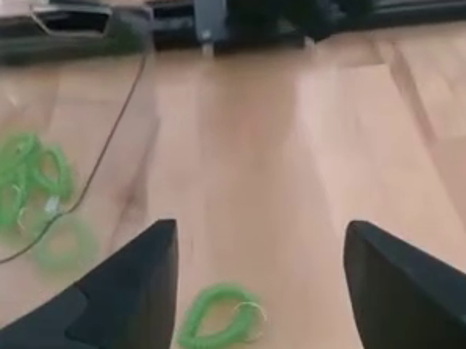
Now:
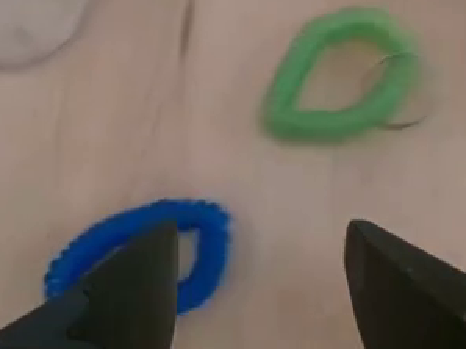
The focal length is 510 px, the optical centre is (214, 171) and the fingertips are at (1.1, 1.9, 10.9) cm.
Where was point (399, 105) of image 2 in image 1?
[250, 330]
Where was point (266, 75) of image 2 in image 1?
[182, 320]
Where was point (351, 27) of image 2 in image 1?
[222, 292]
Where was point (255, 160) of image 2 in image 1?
out of view
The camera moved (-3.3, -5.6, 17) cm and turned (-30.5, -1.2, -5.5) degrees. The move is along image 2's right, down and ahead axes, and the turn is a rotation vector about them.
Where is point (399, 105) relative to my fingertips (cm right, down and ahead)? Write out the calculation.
In image 1: (250, 330)
Lens distortion: small
With the camera's turn undone = (250, 330) rotated by (30.5, 1.2, 5.5) degrees = (258, 55)
Shift in x = 258 - 399 = -141 px
Pixels from centre = 258 - 214 = 44 px
Depth = (focal length · move right - pixels from centre · move ahead) / shift = (510 · (-3.3) - 44 · 17) / (-141) = (-1683 - 748) / (-141) = -2431 / (-141) = 17.2 cm
Right of the camera = (x - centre x) · depth / focal length = (399 - 214) · 17.2 / 510 = 6.2 cm
Down from the camera = (y - centre y) · depth / focal length = (105 - 171) · 17.2 / 510 = -2.2 cm
Offset = (right, down, depth) - fingertips = (6.2, -2.2, 17.2) - (1.1, 1.9, 10.9) = (5.1, -4.1, 6.3) cm
Would the fingertips close on that exact spot? no
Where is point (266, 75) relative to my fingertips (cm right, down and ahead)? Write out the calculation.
In image 1: (182, 320)
Lens distortion: small
With the camera's turn undone = (182, 320) rotated by (30.5, 1.2, 5.5) degrees = (192, 39)
Shift in x = 192 - 266 = -74 px
Pixels from centre = 192 - 214 = -22 px
Depth = (focal length · move right - pixels from centre · move ahead) / shift = (510 · (-3.3) - (-22) · 17) / (-74) = (-1683 - (-374)) / (-74) = -1309 / (-74) = 17.7 cm
Right of the camera = (x - centre x) · depth / focal length = (266 - 214) · 17.7 / 510 = 1.8 cm
Down from the camera = (y - centre y) · depth / focal length = (75 - 171) · 17.7 / 510 = -3.3 cm
Offset = (right, down, depth) - fingertips = (1.8, -3.3, 17.7) - (1.1, 1.9, 10.9) = (0.7, -5.2, 6.8) cm
Would the fingertips close on that exact spot? no
